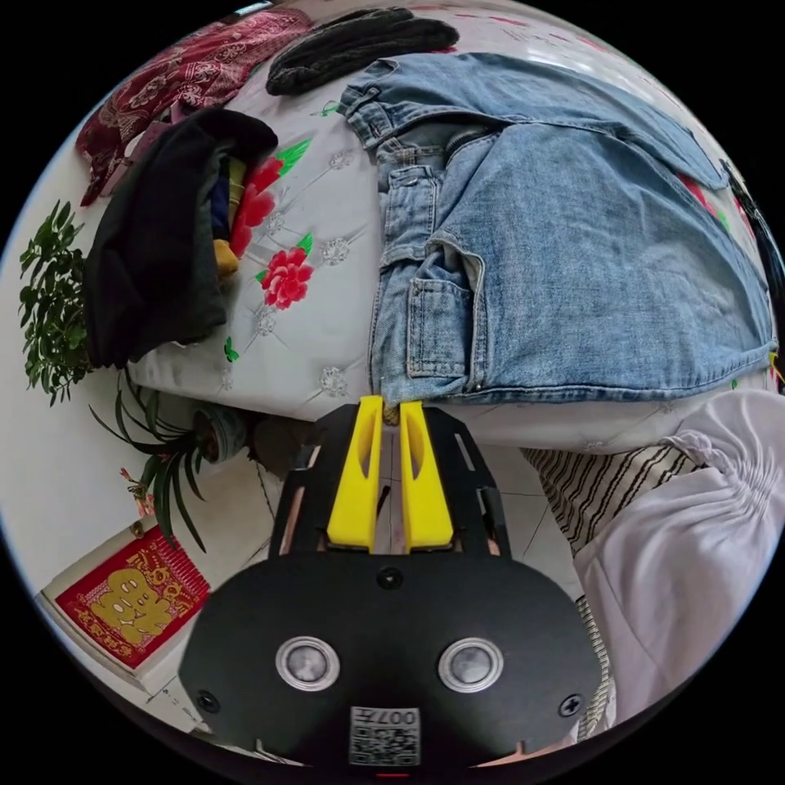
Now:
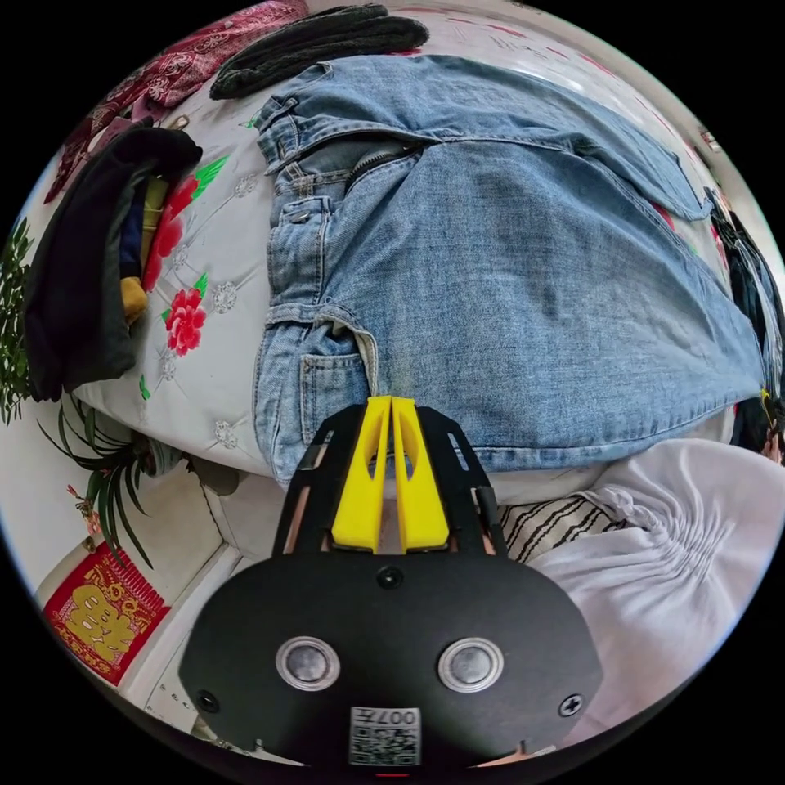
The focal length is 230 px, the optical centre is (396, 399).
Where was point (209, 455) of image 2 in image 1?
[304, 412]
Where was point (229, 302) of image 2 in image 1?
[341, 254]
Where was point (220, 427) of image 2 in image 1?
[328, 373]
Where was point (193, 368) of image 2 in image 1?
[297, 319]
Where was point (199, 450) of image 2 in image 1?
[293, 407]
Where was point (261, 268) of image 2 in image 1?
[373, 225]
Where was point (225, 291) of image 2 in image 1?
[335, 246]
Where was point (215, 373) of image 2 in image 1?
[325, 320]
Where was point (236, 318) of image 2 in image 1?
[350, 268]
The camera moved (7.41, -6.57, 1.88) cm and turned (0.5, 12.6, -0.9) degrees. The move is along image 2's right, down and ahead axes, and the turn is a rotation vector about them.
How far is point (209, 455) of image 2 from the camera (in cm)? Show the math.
In image 1: (304, 412)
Lens distortion: too large to triangulate
Depth by eye: about 26.0 cm
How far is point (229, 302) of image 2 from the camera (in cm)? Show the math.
In image 1: (341, 254)
Lens distortion: too large to triangulate
Depth by eye: about 21.1 cm
